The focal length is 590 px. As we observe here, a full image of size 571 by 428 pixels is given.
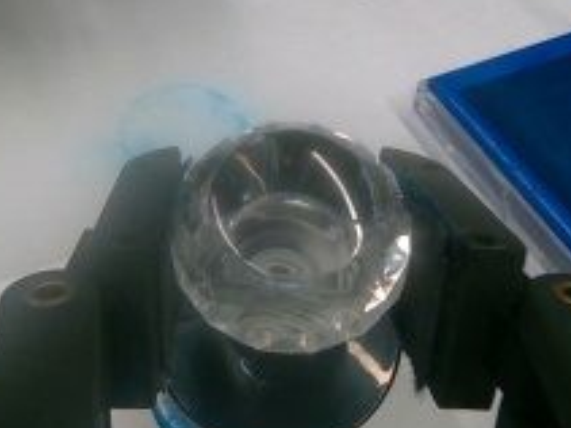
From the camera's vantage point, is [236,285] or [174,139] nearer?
[236,285]

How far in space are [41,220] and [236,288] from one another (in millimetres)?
141

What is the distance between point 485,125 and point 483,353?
0.458 ft

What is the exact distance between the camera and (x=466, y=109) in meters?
0.208

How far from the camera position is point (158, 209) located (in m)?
0.080

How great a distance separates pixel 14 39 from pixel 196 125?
100mm

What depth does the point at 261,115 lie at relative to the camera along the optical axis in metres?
0.225

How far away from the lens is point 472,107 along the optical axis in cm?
21.0

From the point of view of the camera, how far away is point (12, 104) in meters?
0.225

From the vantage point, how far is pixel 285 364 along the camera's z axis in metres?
0.095

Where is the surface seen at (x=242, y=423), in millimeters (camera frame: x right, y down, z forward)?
(-7, 32, 93)

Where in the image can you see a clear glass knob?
[290, 231]

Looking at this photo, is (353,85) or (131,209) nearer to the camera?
(131,209)

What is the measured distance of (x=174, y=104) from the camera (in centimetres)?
22.7

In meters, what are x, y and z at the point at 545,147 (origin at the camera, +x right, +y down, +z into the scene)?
(0.085, -0.022, 0.201)

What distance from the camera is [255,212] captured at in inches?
3.25

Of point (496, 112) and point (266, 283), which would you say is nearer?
point (266, 283)
